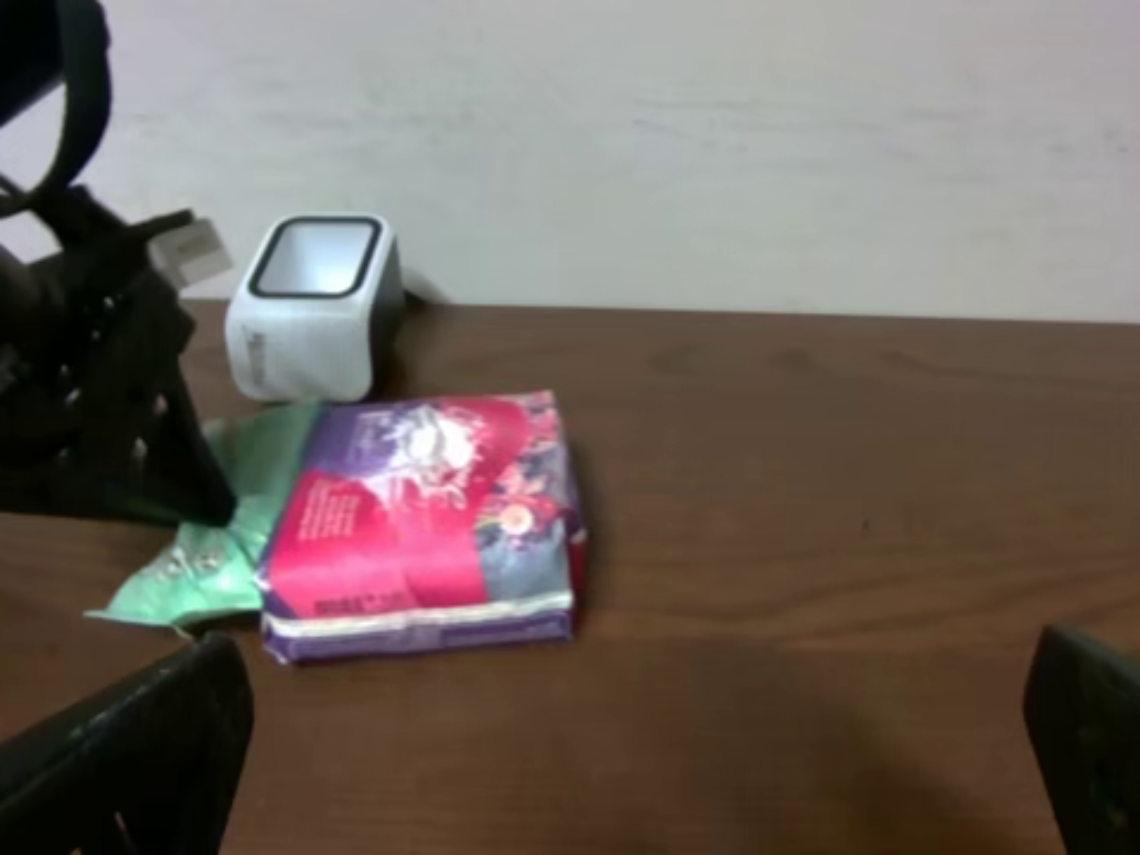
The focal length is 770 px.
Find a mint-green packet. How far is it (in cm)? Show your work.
Pixel: (193, 585)
Opposite edges: (163, 626), (304, 404)
Size in the image = sqrt((304 - 163)^2 + (626 - 404)^2) = 263 px
Physical size: about 11.1 cm
Depth = focal length * physical size / size in the image = 770 * 11.1 / 263 = 32.5 cm
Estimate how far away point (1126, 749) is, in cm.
7.7
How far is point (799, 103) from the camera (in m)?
0.53
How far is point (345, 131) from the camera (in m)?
0.54
